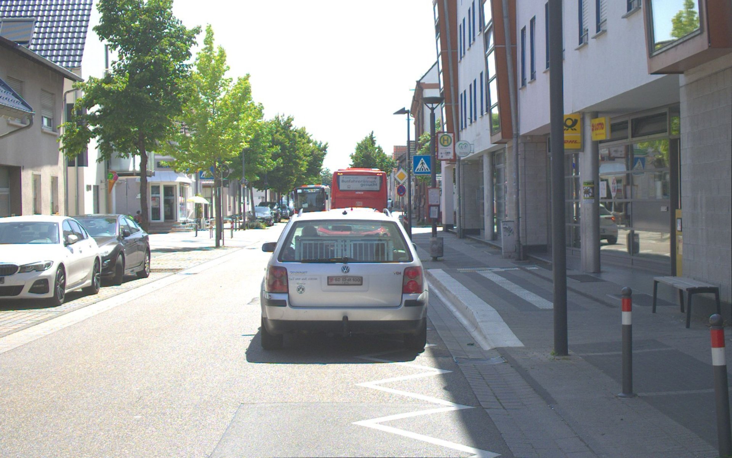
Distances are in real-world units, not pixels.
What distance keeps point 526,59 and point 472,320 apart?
1707 centimetres

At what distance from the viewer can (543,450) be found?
27.4 ft

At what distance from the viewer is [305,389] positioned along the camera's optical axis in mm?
10854

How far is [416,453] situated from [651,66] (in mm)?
12184

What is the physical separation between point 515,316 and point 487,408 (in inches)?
247

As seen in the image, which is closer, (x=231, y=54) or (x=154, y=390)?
(x=154, y=390)

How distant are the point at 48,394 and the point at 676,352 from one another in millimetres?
5999

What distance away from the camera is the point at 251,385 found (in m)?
11.1

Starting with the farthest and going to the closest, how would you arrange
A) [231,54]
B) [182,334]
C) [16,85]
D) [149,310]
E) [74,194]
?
[231,54], [74,194], [16,85], [149,310], [182,334]

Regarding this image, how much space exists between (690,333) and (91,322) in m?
8.28

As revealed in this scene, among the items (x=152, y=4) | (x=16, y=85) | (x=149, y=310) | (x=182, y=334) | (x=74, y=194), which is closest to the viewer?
(x=182, y=334)

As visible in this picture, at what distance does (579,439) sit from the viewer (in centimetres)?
865

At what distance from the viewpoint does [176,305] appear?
67.6ft

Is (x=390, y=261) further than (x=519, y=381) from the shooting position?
Yes

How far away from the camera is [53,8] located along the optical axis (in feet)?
163

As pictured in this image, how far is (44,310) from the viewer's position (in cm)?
2014

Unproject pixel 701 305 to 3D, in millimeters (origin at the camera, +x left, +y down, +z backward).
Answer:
(-4262, 1020, -16485)

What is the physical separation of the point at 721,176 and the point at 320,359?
5521 millimetres

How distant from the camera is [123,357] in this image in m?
13.4

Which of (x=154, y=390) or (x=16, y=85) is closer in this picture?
(x=154, y=390)

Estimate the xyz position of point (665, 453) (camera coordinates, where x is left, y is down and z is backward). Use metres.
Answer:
(-1.87, 1.41, -8.08)

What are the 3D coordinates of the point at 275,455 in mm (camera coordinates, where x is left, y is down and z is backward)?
(542, 1414, -8069)

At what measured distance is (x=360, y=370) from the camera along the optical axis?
476 inches
